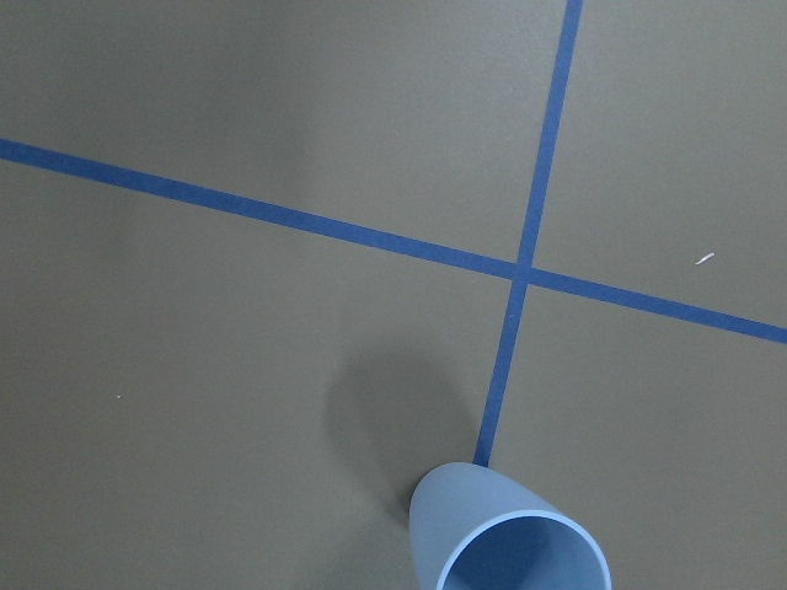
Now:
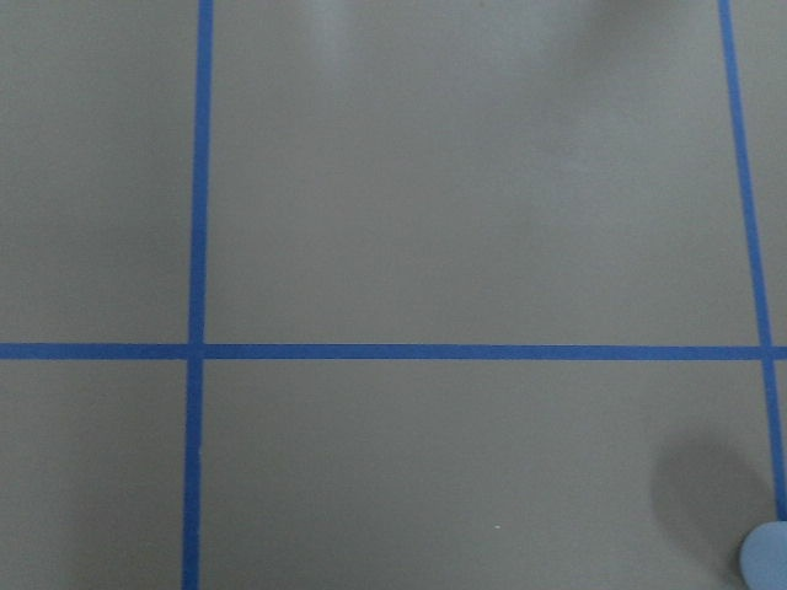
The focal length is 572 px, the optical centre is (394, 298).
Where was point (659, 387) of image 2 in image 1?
[375, 280]
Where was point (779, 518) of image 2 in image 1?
[474, 460]
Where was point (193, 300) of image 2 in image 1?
out of view
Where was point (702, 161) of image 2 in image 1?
[516, 20]
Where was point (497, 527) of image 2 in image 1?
[120, 393]
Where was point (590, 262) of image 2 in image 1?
[330, 106]
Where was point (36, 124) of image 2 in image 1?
out of view
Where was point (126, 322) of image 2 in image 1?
out of view
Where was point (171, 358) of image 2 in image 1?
out of view
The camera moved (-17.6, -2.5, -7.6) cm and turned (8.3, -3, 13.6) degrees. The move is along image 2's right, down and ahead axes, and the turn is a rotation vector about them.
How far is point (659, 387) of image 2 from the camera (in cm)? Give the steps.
Match in image 1: (375, 280)
Lens distortion: small
Corrected for the turn = (375, 280) rotated by (-8.3, 3, -13.6) degrees = (411, 364)
Disparity in x = 411 - 659 = -248 px
Pixels from centre = 411 - 394 = 17 px
Depth = (focal length · move right - pixels from centre · move ahead) / disparity = (572 · (-17.6) - 17 · (-7.6)) / (-248) = (-10067.2 - (-129.2)) / (-248) = -9938 / (-248) = 40.1 cm
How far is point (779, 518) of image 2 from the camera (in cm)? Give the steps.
Match in image 1: (474, 460)
Lens distortion: small
Corrected for the turn = (474, 460) rotated by (-8.3, 3, -13.6) degrees = (558, 526)
Disparity in x = 558 - 779 = -221 px
Pixels from centre = 558 - 394 = 164 px
Depth = (focal length · move right - pixels from centre · move ahead) / disparity = (572 · (-17.6) - 164 · (-7.6)) / (-221) = (-10067.2 - (-1246.4)) / (-221) = -8820.8 / (-221) = 39.9 cm
